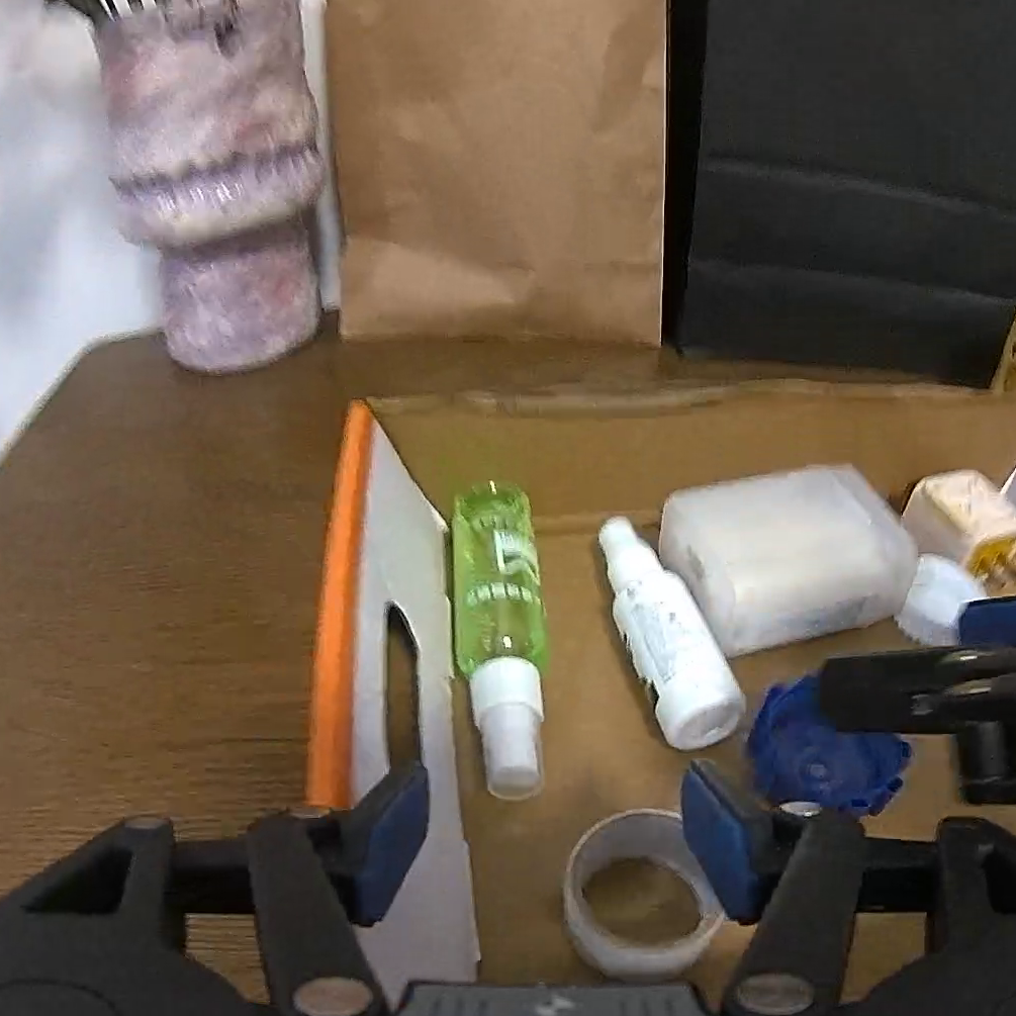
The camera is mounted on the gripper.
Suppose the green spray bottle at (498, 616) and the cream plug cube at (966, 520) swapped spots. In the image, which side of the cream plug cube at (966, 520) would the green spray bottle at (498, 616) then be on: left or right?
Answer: right
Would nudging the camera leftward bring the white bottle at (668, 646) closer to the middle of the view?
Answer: no
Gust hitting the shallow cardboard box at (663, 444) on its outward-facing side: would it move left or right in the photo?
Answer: left
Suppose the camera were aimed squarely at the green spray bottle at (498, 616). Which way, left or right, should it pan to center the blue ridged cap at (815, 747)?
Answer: right
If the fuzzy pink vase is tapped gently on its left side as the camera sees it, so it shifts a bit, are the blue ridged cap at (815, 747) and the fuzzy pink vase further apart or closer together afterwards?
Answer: closer together
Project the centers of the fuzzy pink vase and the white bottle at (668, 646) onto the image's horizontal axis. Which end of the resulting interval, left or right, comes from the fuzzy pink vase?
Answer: left
